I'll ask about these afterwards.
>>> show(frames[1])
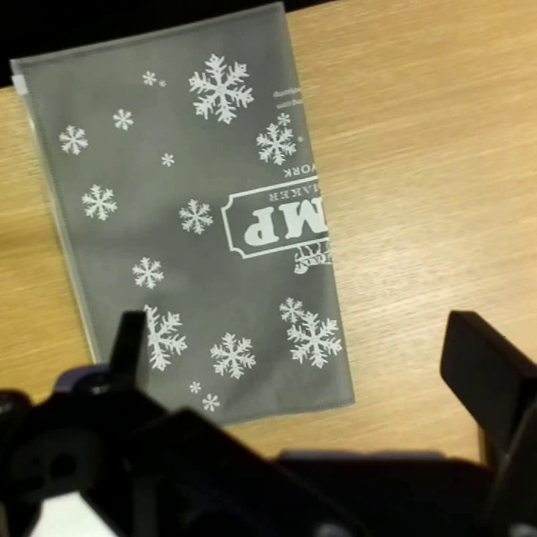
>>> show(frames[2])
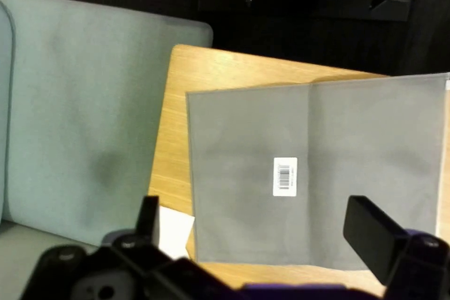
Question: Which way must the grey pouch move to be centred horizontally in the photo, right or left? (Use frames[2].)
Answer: left

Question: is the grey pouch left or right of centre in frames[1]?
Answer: left

